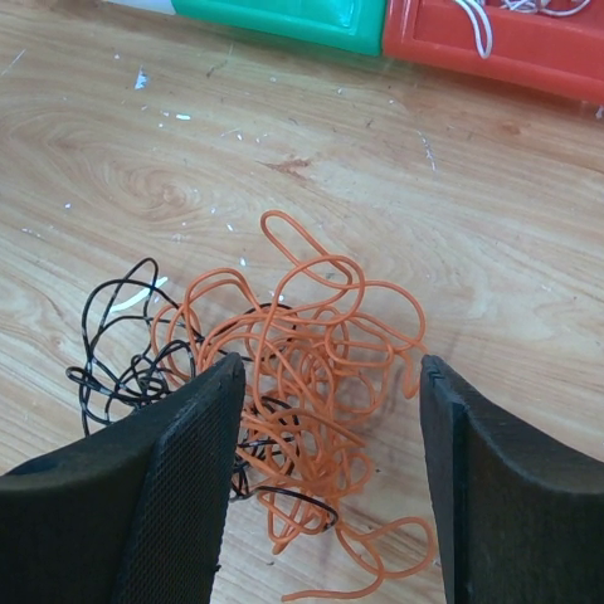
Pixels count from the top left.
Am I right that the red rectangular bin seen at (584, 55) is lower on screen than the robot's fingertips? No.
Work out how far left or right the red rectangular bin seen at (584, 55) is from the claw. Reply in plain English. About 10.4 centimetres to the right.
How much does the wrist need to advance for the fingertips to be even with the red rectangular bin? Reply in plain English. Approx. 14.7 centimetres.
